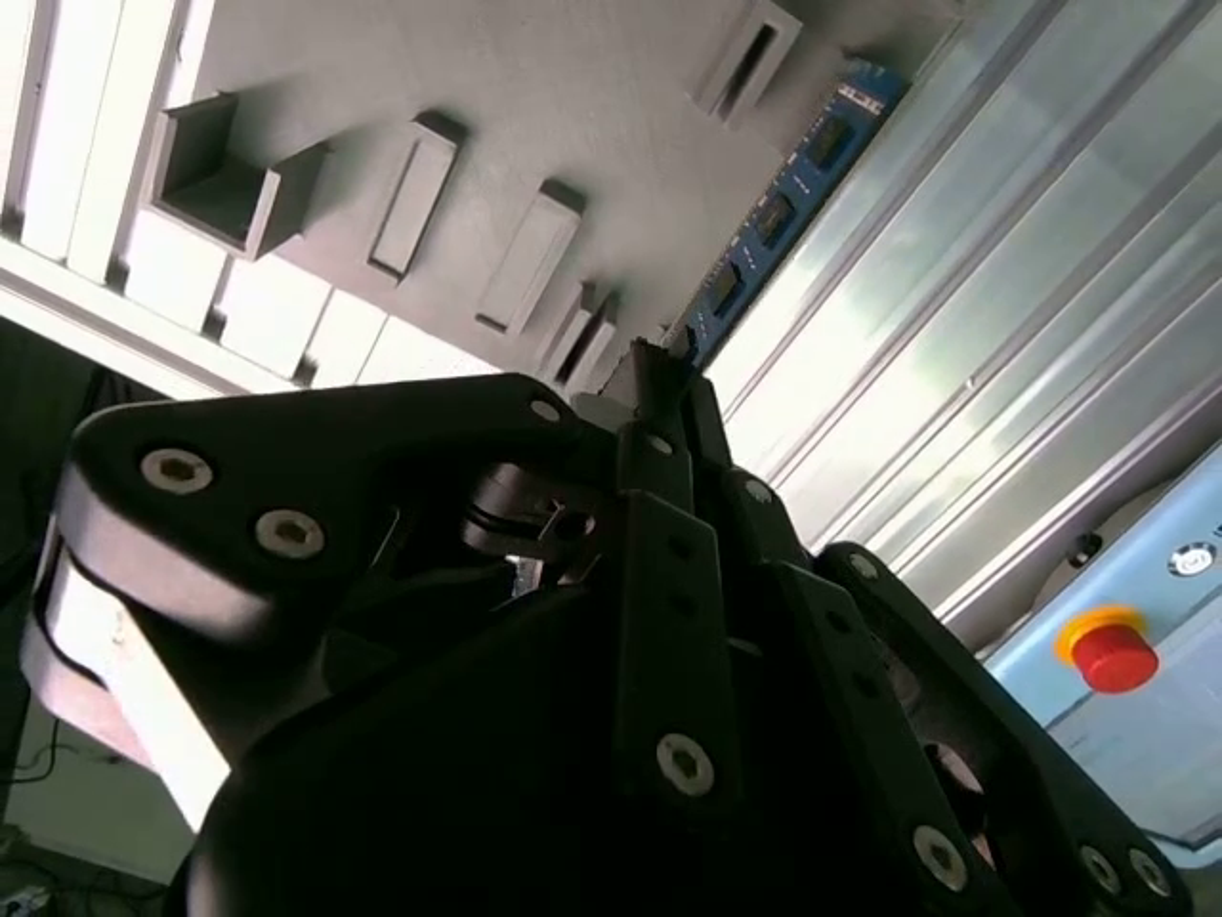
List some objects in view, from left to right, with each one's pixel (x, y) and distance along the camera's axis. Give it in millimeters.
1. gray slotted block: [251, 211], 259 mm
2. gray rectangular block: [396, 243], 272 mm
3. gray rectangular block: [552, 218], 264 mm
4. gray rectangular block: [755, 46], 225 mm
5. red emergency stop button: [1114, 658], 304 mm

